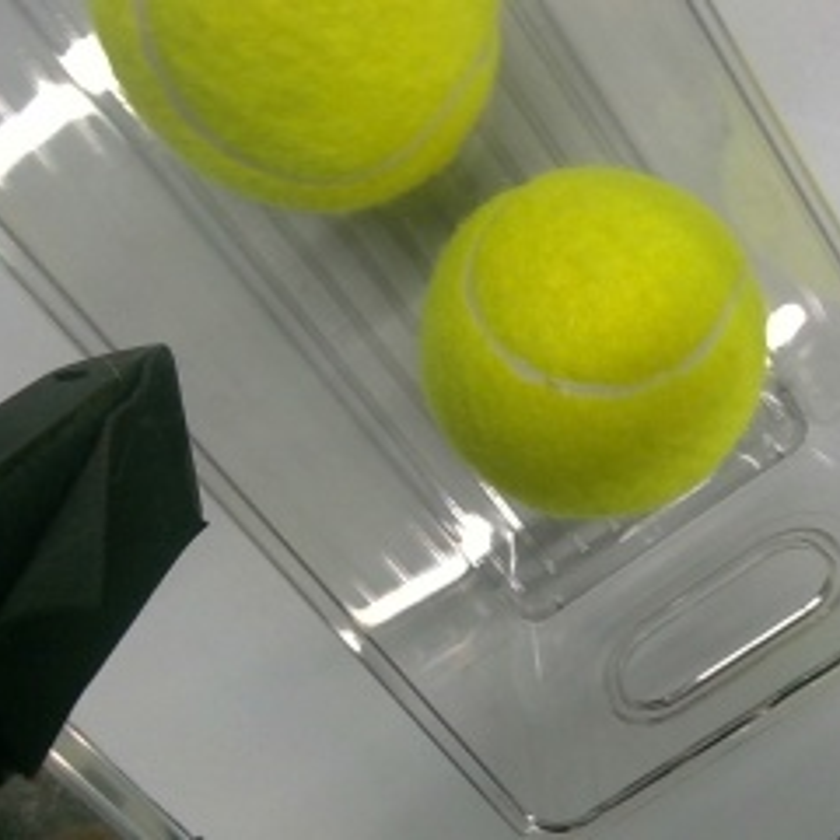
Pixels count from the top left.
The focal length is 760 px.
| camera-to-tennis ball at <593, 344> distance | 11cm |
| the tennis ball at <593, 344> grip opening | 6cm |
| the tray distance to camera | 21cm |
